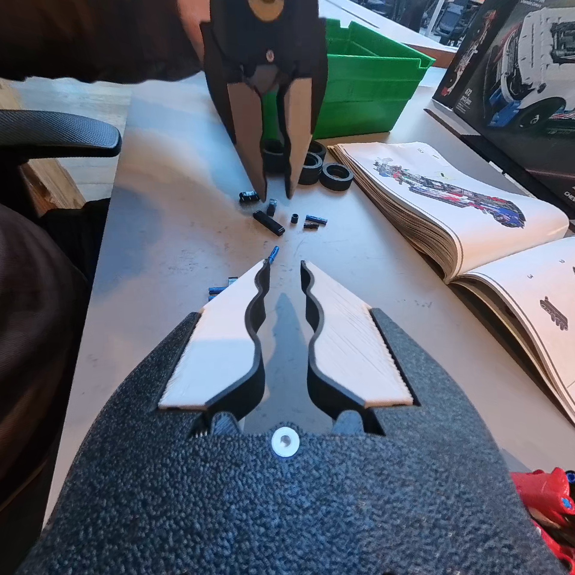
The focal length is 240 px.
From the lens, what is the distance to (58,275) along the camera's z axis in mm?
244

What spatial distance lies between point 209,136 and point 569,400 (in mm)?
469

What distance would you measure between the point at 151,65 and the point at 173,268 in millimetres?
210

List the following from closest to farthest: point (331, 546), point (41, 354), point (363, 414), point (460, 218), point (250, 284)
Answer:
point (331, 546), point (363, 414), point (250, 284), point (41, 354), point (460, 218)

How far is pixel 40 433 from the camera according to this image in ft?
0.650

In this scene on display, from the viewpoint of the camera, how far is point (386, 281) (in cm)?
23.6

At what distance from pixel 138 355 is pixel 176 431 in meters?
0.133

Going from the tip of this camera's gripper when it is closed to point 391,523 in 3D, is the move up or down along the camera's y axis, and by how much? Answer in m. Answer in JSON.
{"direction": "down", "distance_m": 0.054}

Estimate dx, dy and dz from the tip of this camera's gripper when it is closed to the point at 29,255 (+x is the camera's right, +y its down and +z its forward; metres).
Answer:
(-0.233, -0.015, 0.065)

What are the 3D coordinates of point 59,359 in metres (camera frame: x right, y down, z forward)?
(-0.207, 0.065, 0.219)

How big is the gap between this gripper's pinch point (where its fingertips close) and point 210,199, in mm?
165

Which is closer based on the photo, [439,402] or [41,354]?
[439,402]

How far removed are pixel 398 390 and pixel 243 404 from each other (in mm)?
44

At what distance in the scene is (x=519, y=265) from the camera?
0.744 feet

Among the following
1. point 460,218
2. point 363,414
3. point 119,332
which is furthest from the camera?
point 460,218

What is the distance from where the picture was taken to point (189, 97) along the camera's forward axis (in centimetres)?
40.4

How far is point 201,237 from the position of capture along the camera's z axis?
0.767 feet

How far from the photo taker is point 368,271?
24.0 cm

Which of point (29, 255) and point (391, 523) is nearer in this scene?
point (391, 523)

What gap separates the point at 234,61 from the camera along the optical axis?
0.172 metres

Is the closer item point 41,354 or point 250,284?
point 250,284

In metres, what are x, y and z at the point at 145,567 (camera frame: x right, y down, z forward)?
(-0.022, 0.043, 0.037)

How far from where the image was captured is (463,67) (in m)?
0.523

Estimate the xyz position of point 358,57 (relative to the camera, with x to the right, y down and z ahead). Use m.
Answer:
(0.088, -0.288, 0.302)

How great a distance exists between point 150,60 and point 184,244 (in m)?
0.187

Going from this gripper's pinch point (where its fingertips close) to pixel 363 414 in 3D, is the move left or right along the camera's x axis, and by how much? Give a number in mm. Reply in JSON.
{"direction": "right", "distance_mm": 20}

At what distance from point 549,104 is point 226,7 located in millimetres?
543
